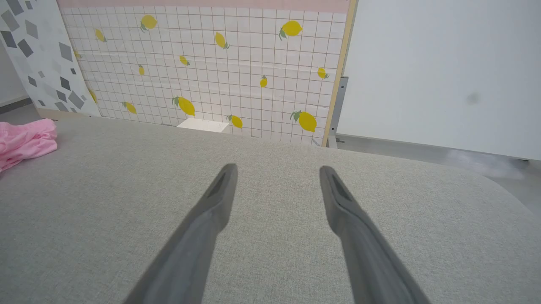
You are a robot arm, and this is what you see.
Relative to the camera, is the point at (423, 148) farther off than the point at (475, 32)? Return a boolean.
True
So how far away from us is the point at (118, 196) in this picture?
About 288 millimetres
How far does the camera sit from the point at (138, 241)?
About 233 millimetres
